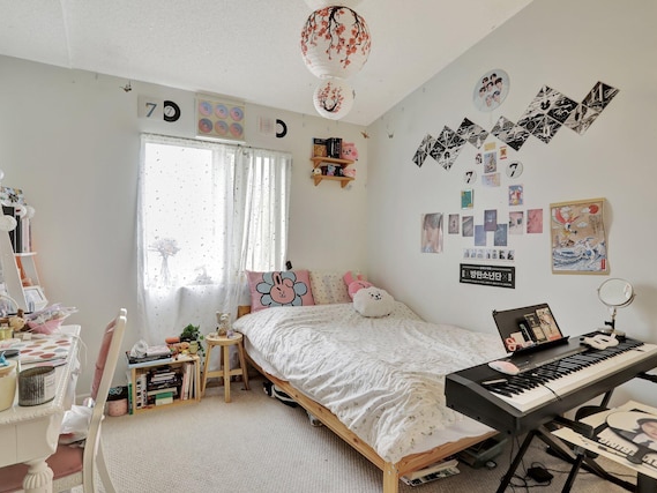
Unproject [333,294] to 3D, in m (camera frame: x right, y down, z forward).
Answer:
(0.05, 0.48, 3.58)

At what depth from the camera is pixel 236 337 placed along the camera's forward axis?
2.98 meters

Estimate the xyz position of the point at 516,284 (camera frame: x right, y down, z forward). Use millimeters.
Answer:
(1327, 269, 2546)

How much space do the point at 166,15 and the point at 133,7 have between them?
182 millimetres

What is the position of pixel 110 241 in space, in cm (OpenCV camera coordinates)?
(-171, -4, 285)

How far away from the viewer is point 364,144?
4.01 meters

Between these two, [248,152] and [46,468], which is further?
[248,152]

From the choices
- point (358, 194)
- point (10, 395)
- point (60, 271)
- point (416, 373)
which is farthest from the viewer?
point (358, 194)

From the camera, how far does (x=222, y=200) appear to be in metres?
3.23

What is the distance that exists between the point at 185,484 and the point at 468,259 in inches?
94.0

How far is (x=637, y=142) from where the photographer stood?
6.53 ft

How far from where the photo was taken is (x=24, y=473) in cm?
121

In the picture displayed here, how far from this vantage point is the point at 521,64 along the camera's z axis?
2.53 meters

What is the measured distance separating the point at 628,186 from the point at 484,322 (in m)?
1.27

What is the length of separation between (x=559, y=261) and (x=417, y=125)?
68.4 inches

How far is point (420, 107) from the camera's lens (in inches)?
131

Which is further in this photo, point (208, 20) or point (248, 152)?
point (248, 152)

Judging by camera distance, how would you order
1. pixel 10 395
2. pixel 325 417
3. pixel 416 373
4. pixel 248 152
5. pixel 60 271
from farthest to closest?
pixel 248 152 → pixel 60 271 → pixel 325 417 → pixel 416 373 → pixel 10 395

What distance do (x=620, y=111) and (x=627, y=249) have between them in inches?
31.1

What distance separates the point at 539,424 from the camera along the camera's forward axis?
1.26m

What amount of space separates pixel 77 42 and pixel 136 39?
38 centimetres

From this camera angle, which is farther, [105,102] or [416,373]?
[105,102]

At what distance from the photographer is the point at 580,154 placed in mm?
2227
